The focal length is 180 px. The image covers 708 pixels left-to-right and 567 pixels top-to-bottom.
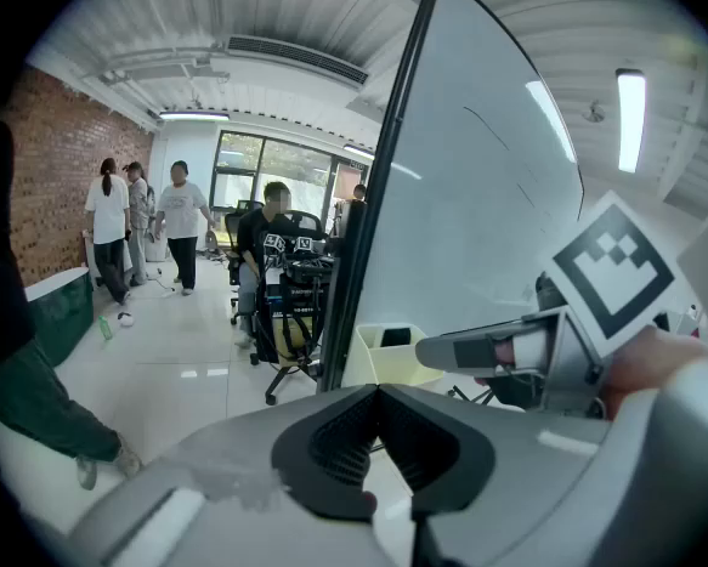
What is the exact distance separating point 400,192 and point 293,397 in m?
1.295

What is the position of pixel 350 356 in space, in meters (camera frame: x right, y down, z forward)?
(-0.006, 0.107, 0.257)

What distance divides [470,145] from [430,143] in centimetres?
8.5

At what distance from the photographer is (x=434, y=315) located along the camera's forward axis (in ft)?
1.109

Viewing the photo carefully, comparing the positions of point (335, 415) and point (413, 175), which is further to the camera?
point (413, 175)

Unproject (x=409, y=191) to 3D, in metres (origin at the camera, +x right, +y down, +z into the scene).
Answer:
(0.073, -0.123, 0.222)

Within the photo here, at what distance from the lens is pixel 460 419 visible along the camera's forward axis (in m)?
0.053

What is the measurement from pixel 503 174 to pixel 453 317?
313 mm

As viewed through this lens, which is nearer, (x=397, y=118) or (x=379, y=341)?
(x=397, y=118)

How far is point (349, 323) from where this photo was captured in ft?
0.829

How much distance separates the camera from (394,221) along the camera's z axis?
0.232 meters

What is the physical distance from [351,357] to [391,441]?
176 millimetres

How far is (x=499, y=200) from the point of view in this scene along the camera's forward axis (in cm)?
27.9

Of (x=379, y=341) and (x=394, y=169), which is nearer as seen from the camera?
(x=394, y=169)

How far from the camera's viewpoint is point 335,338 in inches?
9.81

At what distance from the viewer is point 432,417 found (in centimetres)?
5.9

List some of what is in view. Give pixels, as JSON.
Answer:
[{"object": "box", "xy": [384, 355]}]

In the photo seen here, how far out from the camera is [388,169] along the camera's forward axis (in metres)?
0.195
